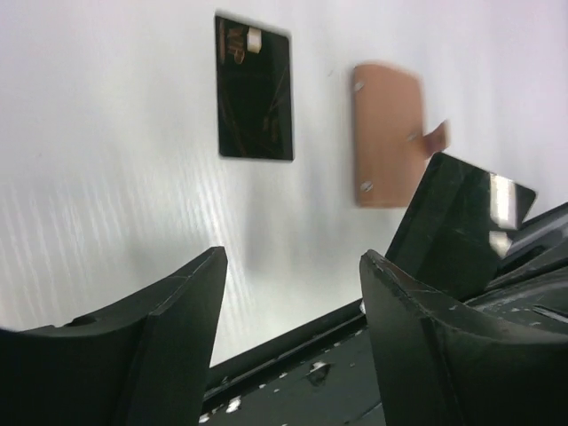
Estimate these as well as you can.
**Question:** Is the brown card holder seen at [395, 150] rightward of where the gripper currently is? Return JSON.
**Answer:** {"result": true}

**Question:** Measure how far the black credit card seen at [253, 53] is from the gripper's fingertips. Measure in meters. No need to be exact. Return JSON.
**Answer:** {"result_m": 0.14}

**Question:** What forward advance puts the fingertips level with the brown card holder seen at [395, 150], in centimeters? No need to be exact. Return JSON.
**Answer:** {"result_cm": 13}

